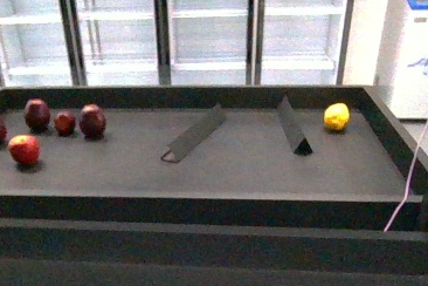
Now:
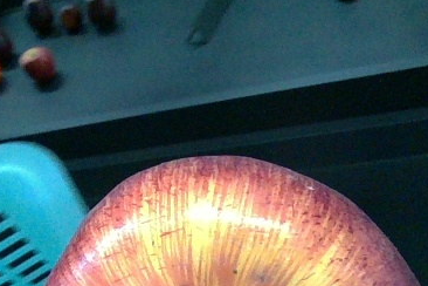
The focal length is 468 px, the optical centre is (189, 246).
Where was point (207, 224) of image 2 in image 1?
out of view
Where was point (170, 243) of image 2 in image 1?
out of view
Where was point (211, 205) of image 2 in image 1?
out of view
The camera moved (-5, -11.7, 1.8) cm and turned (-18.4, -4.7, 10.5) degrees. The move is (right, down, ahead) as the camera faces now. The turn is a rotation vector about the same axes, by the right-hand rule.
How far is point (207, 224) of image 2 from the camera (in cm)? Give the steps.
In image 1: out of view, so can't triangulate
Depth ≈ 7.1 cm
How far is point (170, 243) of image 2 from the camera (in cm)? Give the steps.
In image 1: out of view, so can't triangulate
Depth ≈ 7.1 cm
